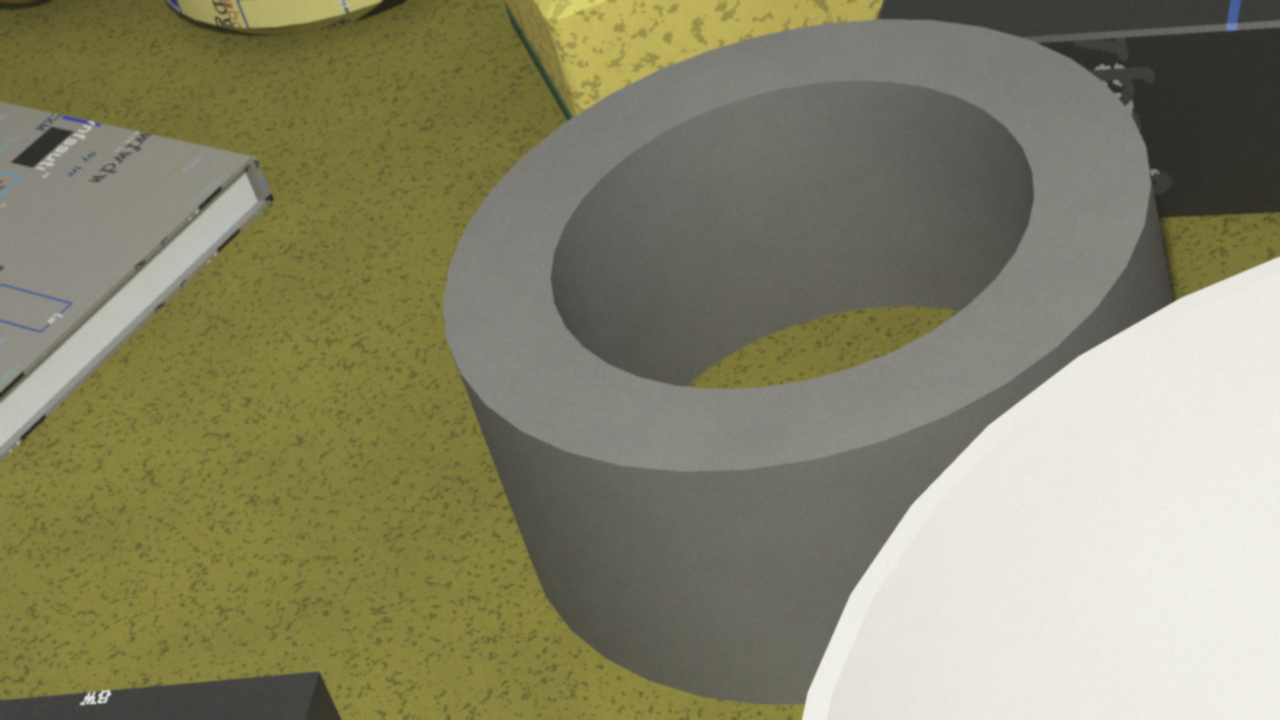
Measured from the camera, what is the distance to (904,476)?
39.9cm

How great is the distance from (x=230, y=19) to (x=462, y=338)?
201 mm

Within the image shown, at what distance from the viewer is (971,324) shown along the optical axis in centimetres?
40.9

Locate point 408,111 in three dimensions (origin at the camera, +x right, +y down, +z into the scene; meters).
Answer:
(-0.047, -0.051, 0.584)

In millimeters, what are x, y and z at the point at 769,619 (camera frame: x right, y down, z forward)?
(19, 38, 417)

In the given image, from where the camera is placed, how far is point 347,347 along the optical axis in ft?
1.727

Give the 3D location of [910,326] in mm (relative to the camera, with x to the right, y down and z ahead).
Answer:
(46, -6, 490)

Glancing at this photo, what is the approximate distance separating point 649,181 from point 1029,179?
0.213 feet

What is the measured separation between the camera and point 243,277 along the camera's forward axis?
553mm

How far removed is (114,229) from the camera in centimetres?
55.6

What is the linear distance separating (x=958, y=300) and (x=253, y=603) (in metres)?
0.130

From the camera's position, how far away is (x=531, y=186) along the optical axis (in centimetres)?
46.5

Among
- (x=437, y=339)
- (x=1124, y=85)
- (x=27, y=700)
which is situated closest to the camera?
(x=27, y=700)

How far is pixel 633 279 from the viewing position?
47.4 cm

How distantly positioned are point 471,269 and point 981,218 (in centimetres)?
8.5

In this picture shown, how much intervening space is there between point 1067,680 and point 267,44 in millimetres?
304

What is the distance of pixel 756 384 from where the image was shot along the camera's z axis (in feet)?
1.602

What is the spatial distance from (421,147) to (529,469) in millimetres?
162

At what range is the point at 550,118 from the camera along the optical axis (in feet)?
1.866

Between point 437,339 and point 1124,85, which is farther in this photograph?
point 437,339

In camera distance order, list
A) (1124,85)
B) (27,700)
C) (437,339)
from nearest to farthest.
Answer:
(27,700), (1124,85), (437,339)

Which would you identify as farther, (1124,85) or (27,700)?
(1124,85)

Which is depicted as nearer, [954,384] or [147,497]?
[954,384]
